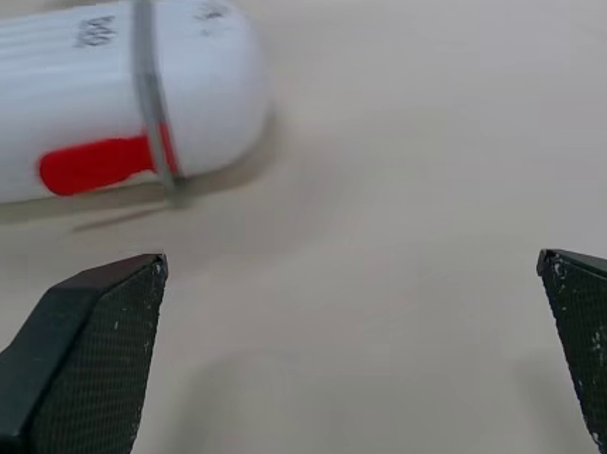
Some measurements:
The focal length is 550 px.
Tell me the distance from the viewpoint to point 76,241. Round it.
18 cm
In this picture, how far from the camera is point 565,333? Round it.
9 cm
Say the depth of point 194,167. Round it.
18 cm
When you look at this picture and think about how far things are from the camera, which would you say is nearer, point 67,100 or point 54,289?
point 54,289
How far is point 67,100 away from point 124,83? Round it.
2 cm
